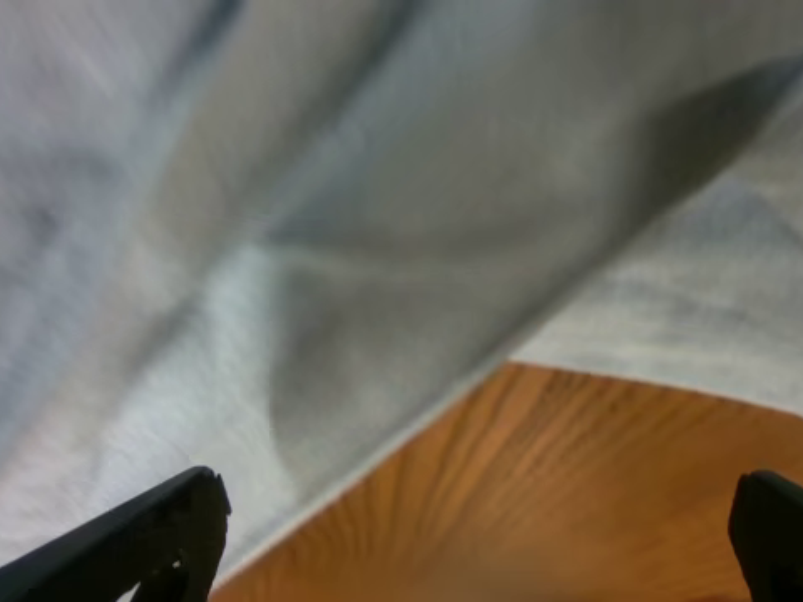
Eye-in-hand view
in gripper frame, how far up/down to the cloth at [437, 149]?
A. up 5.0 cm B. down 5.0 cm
A
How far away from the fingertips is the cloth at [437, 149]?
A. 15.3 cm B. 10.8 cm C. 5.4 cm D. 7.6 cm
D
